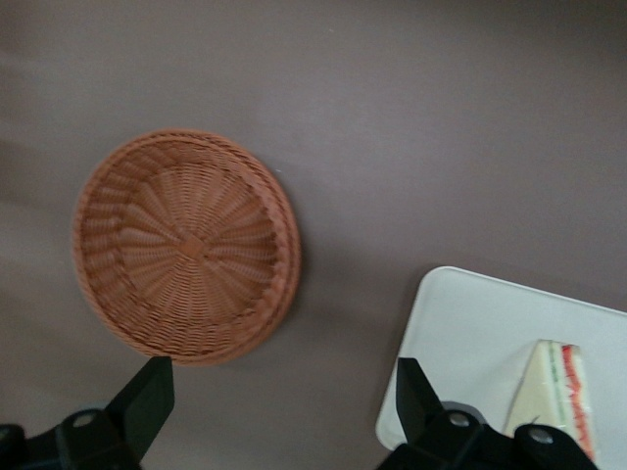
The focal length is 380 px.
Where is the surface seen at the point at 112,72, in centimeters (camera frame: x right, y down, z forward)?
(-27.0, -22.2, 50.0)

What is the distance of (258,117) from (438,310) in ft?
1.12

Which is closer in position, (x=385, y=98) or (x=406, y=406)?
(x=406, y=406)

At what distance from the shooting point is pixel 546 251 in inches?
18.54

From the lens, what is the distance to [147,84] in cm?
49.7

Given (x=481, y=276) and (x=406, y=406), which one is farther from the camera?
(x=481, y=276)

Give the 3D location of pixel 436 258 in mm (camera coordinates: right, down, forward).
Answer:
(154, 24, 486)

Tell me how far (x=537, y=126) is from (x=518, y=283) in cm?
19.3

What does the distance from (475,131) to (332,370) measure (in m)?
0.36

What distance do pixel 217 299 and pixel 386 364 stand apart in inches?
9.57

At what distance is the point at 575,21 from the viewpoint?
435 millimetres

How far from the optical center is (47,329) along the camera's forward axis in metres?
0.56

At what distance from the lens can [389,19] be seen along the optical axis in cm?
45.5

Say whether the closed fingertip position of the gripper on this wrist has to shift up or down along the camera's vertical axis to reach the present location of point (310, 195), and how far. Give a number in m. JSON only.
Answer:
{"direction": "up", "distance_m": 0.110}

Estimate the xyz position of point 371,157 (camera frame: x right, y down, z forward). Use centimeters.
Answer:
(7.0, -10.4, 47.8)

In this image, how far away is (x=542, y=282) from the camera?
47.6 centimetres

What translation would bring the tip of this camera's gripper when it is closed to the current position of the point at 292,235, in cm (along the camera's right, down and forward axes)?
(-1.5, -5.8, 27.7)

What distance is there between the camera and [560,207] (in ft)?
1.52

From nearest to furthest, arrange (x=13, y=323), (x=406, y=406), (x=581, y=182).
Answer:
(x=406, y=406) < (x=581, y=182) < (x=13, y=323)

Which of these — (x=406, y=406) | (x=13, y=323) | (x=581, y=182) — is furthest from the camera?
(x=13, y=323)

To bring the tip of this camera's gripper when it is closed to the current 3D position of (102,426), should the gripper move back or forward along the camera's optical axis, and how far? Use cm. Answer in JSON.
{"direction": "back", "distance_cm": 6.1}

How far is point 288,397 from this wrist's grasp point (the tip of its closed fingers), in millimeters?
406

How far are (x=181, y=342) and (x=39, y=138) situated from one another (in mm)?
344

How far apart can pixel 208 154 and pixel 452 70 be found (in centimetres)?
31.2

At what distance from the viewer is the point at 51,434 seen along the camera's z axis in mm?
104

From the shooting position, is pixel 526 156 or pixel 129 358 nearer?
pixel 526 156

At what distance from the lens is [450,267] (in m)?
0.48
